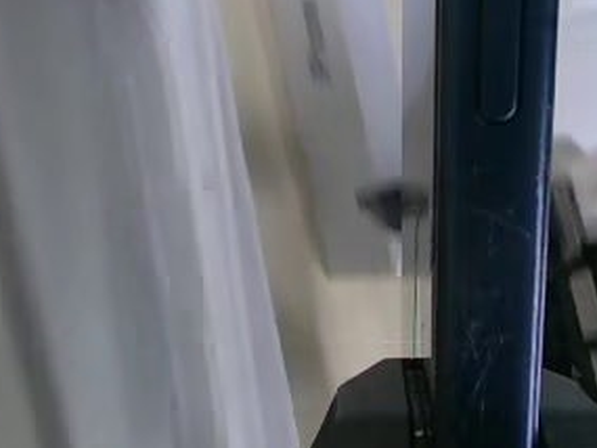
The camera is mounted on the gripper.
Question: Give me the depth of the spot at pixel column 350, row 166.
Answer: Estimated at 31.1 cm.

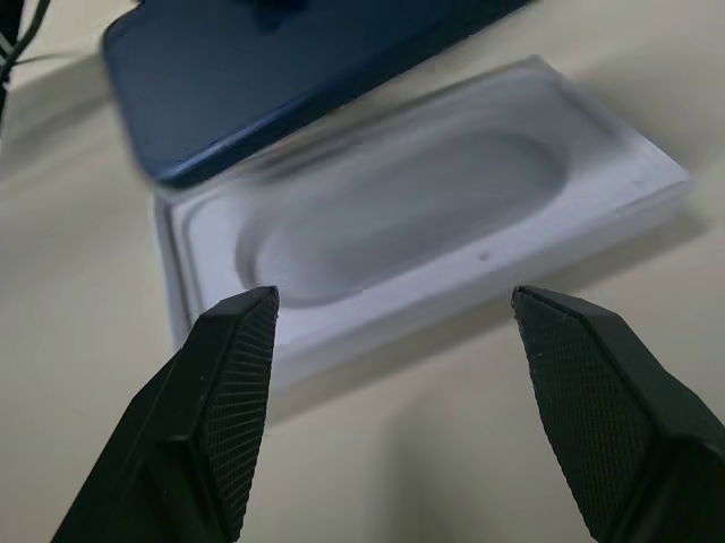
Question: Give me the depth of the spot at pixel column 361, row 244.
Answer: Estimated at 16.7 cm.

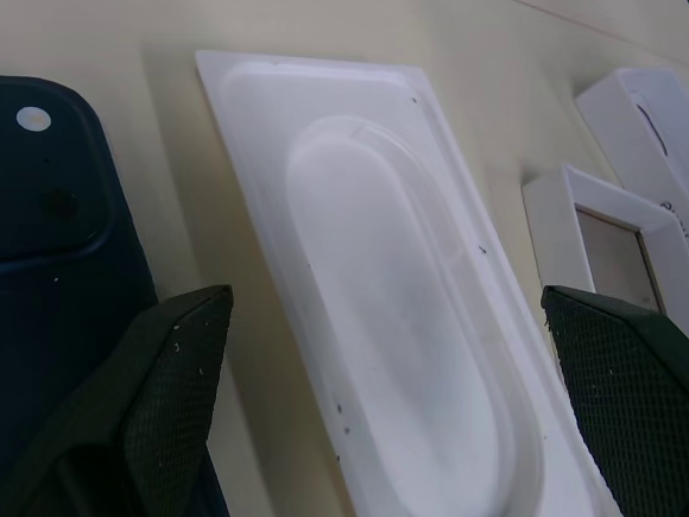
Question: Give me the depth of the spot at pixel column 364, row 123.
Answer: Estimated at 16.3 cm.

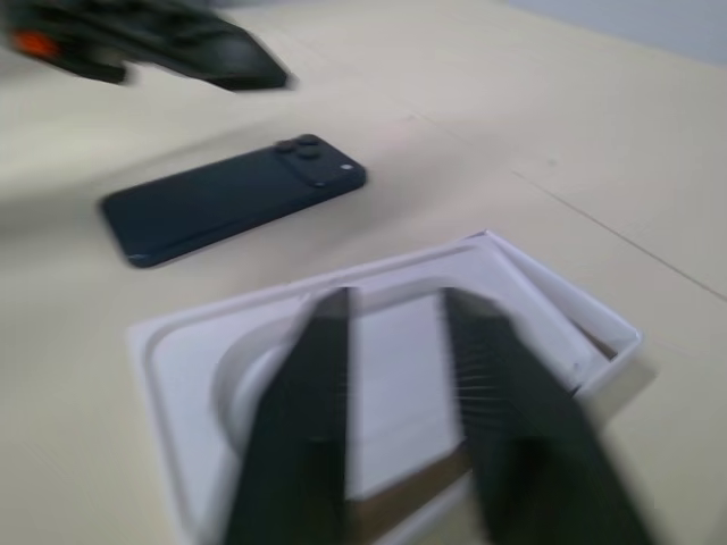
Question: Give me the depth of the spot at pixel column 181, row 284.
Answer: Estimated at 22.4 cm.

